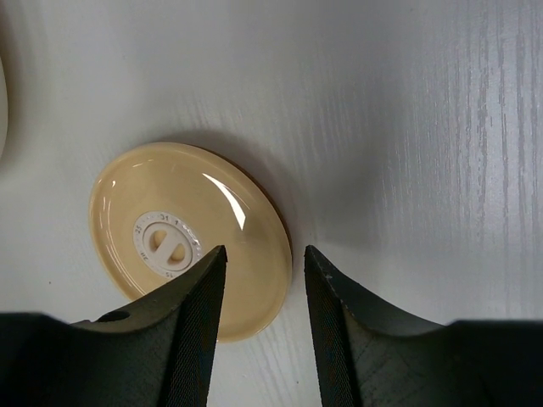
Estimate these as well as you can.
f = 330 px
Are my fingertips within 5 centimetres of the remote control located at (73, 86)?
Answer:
No remote control in view, so I can't say.
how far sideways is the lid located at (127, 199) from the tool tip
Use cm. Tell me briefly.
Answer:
From here, 7.1 centimetres to the left.
